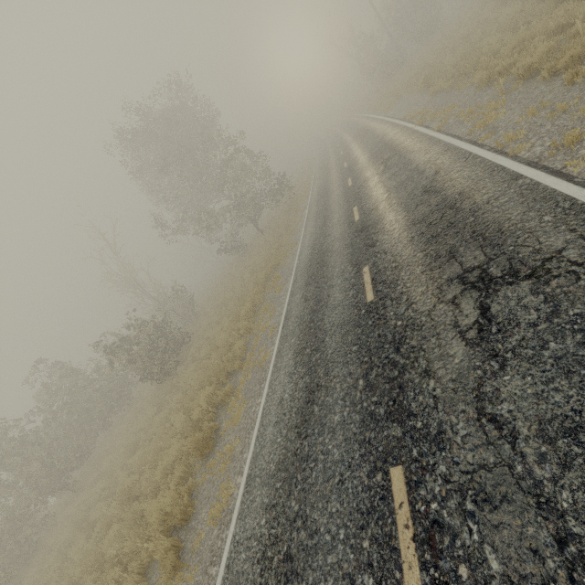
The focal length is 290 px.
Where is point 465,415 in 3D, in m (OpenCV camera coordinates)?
(2.00, 1.42, 3.38)

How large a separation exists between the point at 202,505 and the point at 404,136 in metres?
15.4

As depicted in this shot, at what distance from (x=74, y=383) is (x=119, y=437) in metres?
7.36

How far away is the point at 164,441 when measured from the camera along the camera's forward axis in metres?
11.2

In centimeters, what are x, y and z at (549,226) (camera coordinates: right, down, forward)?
(376, -97, 427)

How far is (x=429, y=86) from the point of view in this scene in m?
16.3

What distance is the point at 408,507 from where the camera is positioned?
3.20 meters

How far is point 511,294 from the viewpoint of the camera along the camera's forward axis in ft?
13.0

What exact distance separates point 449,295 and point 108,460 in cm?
1879

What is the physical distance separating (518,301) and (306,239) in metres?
11.5

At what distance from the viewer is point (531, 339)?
340cm

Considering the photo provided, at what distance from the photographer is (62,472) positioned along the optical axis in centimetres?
1788

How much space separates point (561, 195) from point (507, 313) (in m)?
2.32

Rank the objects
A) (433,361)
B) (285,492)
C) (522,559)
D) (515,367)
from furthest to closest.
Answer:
(285,492) > (433,361) > (515,367) > (522,559)

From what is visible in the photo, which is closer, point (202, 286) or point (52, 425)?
point (52, 425)

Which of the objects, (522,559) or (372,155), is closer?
(522,559)

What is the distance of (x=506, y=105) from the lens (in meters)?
8.15

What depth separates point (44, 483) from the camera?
17328 millimetres

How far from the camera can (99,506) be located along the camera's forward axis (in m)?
11.7

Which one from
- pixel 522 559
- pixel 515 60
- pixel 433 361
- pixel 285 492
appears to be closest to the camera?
pixel 522 559

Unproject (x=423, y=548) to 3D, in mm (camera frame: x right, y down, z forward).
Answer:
(1283, 2508, 2861)

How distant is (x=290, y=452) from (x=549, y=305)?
4.54 m
